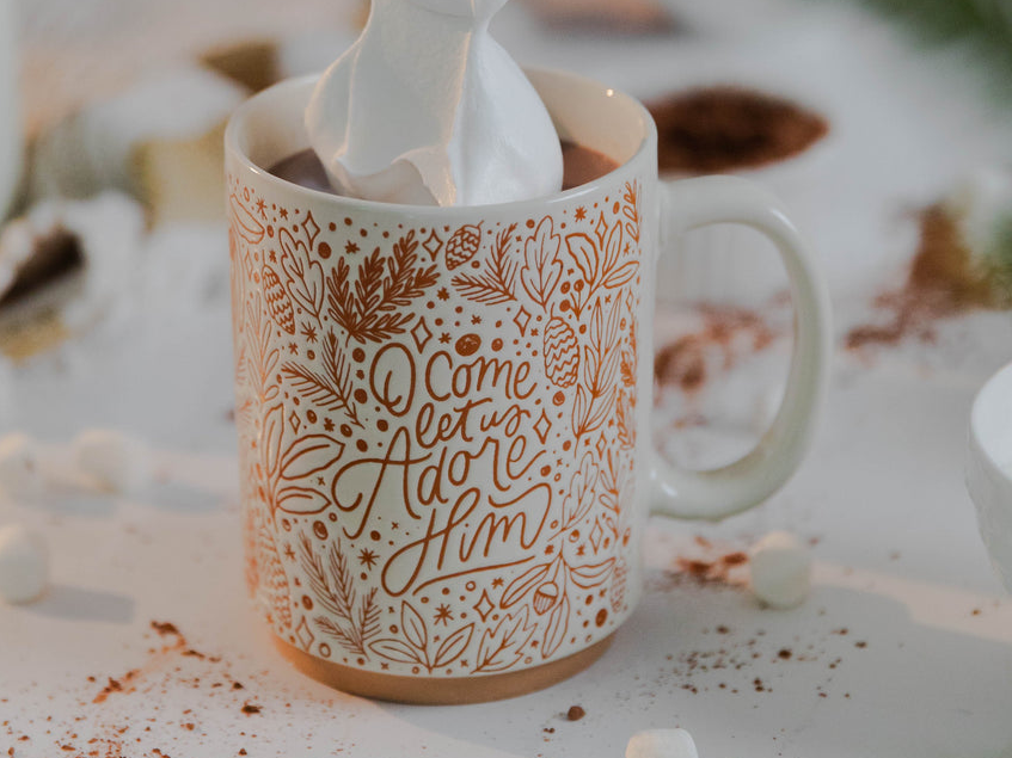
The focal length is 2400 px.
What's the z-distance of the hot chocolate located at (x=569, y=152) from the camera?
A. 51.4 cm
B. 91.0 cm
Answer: A
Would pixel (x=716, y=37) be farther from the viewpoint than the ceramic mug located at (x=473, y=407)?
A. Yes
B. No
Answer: A
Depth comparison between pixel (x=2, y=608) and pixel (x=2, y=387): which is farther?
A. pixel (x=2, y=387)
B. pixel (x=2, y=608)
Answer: A
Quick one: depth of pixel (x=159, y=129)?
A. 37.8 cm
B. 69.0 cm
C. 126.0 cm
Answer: B
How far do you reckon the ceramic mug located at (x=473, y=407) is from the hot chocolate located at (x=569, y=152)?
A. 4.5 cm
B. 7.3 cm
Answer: B
